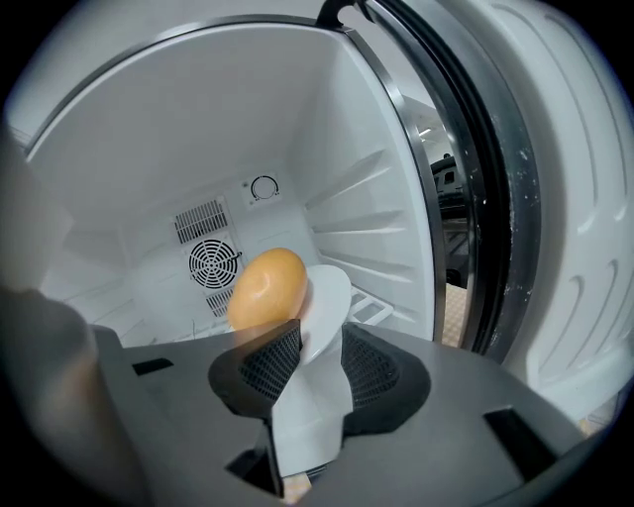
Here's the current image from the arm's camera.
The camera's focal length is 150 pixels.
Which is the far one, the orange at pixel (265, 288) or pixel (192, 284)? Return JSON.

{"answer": "pixel (192, 284)"}

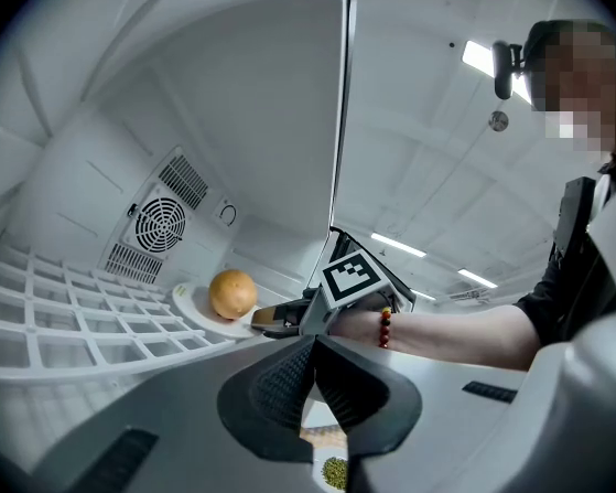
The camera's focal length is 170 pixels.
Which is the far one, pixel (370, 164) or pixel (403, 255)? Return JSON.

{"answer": "pixel (403, 255)"}

